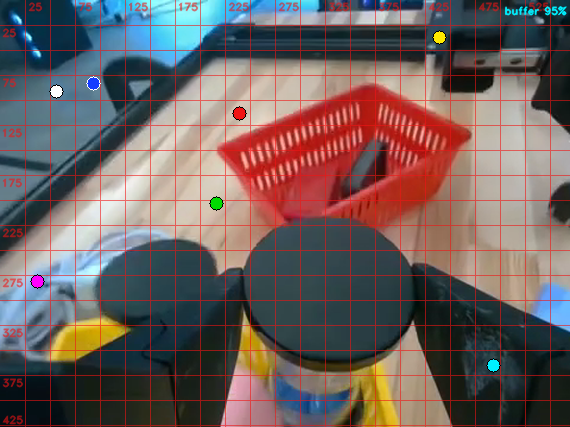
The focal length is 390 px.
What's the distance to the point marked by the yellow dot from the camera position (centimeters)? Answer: around 45.2 cm
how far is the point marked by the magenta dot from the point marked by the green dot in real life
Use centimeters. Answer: around 14.8 cm
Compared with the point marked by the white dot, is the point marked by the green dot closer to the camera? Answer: yes
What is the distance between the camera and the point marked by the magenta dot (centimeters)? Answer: around 22.1 cm
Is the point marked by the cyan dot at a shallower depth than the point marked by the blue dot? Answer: yes
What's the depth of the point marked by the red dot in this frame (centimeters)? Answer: around 44.6 cm
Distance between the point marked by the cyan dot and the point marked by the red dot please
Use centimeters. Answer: around 41.5 cm
